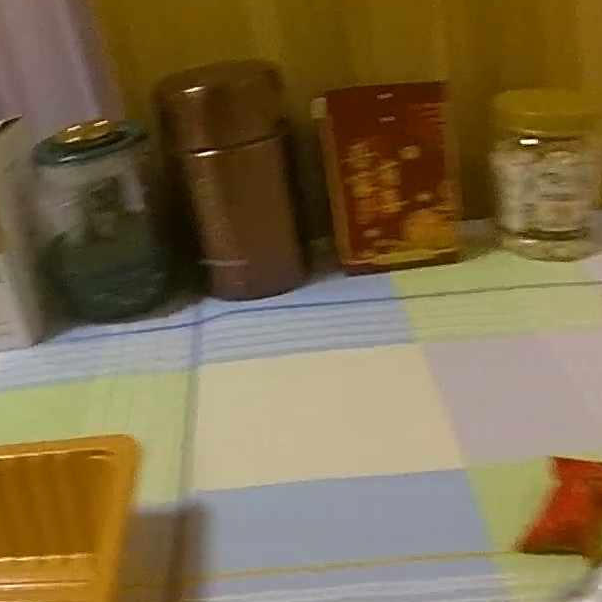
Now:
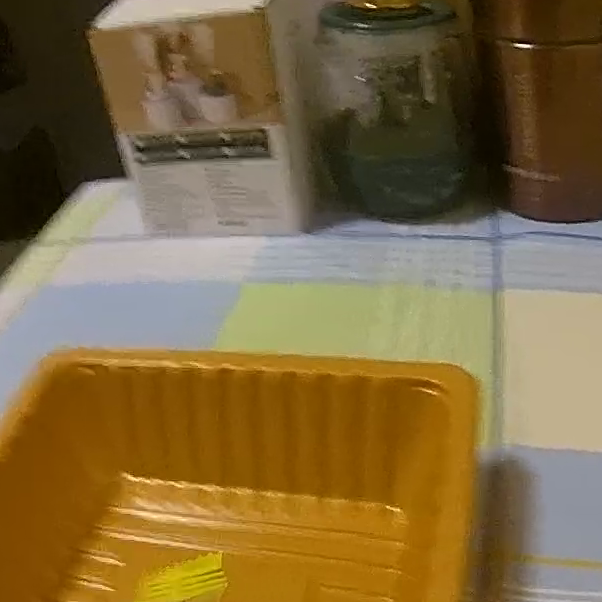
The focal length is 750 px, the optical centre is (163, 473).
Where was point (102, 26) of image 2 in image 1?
out of view
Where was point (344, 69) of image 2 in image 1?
[53, 199]
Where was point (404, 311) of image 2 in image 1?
[113, 398]
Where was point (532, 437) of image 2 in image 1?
[217, 482]
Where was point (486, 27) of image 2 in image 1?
[171, 143]
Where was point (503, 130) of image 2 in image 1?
[197, 228]
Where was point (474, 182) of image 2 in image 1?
[178, 277]
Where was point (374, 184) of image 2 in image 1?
[90, 293]
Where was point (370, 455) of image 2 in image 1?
[69, 516]
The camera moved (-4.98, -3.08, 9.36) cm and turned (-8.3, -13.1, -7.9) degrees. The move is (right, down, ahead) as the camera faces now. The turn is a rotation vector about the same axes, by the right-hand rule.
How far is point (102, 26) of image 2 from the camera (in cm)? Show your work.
Same point in image 1: out of view, so can't triangulate
Depth ≈ 47.7 cm
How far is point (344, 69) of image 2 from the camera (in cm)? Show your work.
Same point in image 1: (53, 199)
Lens distortion: too large to triangulate
Depth ≈ 46.8 cm
